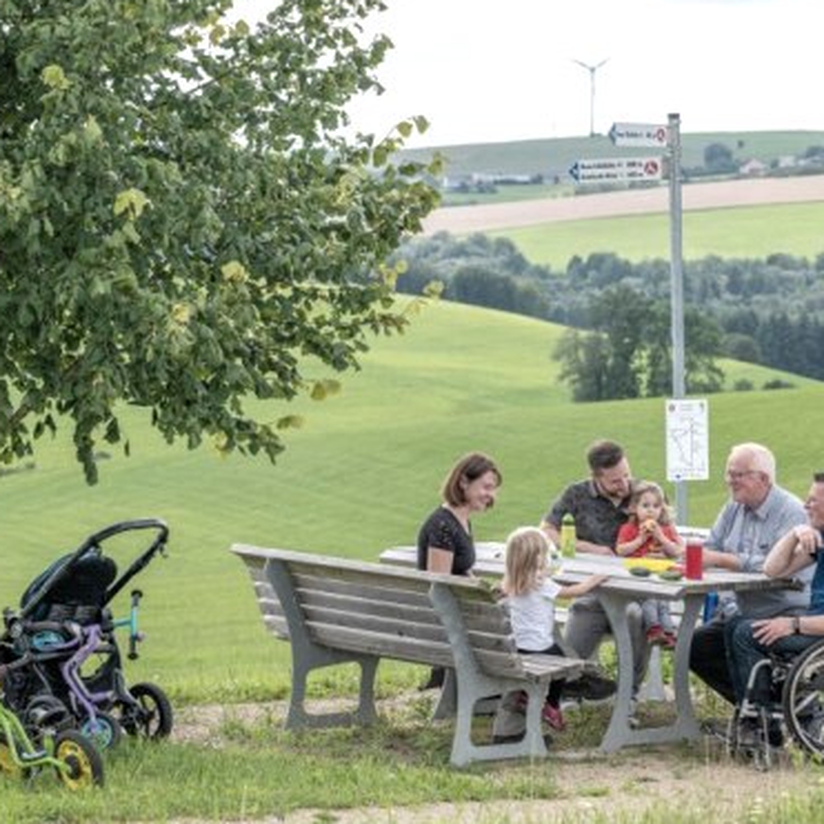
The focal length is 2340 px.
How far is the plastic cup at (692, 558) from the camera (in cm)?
1265.6
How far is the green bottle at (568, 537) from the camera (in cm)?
1438.3
